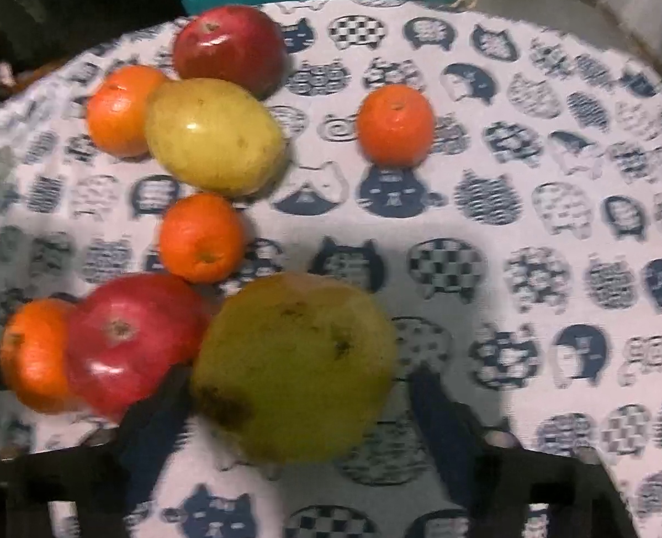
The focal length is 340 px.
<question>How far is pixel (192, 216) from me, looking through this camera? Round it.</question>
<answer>That's 14 cm.</answer>
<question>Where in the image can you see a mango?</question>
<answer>(294, 362)</answer>
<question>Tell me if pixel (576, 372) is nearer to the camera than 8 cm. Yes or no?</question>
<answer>no</answer>
